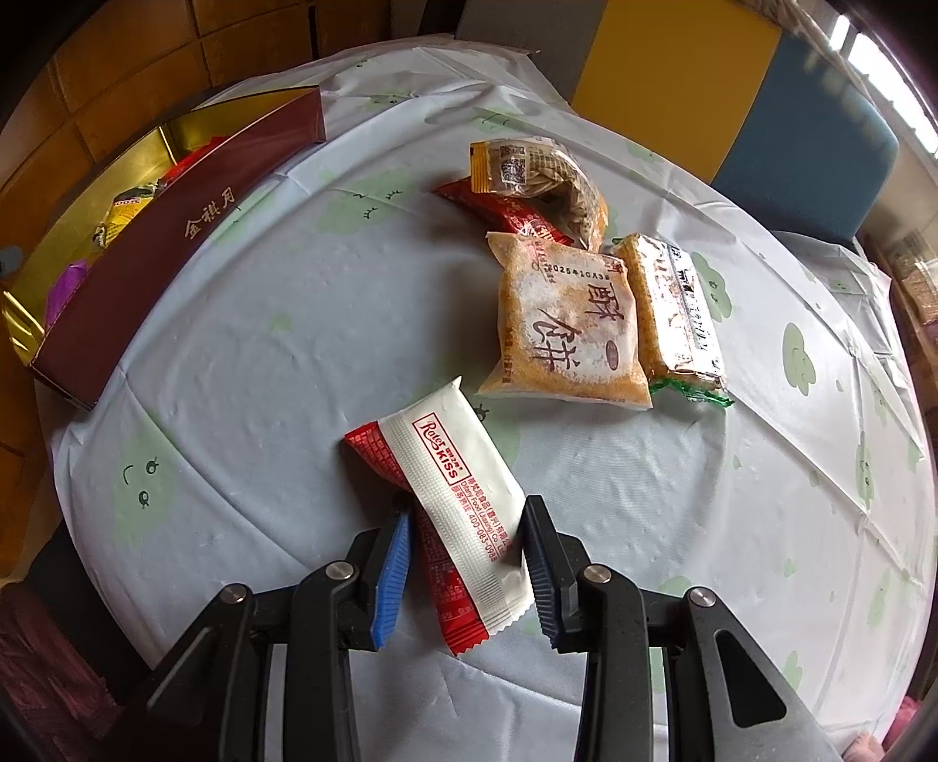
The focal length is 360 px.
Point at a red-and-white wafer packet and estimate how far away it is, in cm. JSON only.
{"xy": [431, 448], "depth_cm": 11.2}
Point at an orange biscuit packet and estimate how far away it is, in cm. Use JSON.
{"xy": [568, 329], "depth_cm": 13.1}
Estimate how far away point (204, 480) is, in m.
0.114
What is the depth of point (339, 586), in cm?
7.1
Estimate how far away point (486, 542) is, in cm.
10.1
